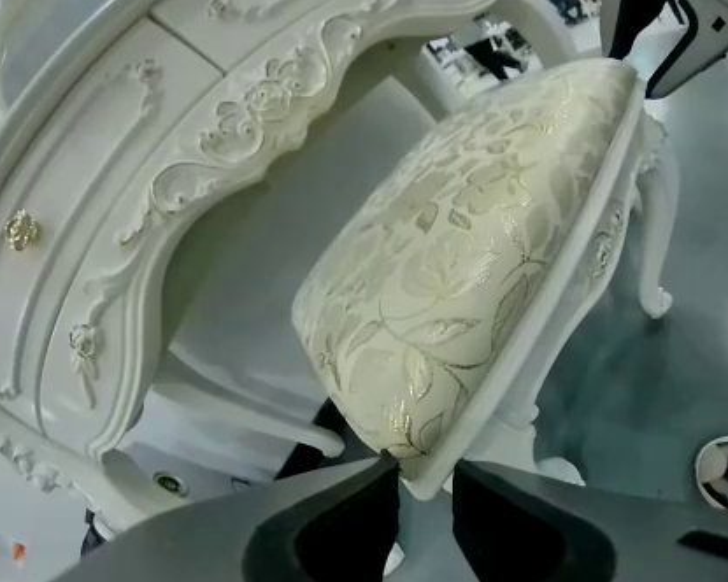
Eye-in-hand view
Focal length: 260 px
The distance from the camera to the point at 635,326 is 30.8 cm.
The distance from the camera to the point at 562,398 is 34.5 cm.
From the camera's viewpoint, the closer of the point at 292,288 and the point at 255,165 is the point at 255,165.
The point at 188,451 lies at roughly 57.4 cm from the camera.
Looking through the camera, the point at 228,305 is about 61.6 cm away.
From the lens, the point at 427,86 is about 58.5 cm away.
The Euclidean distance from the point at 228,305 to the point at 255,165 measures 47.1 cm.
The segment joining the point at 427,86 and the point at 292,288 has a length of 60.4 cm.
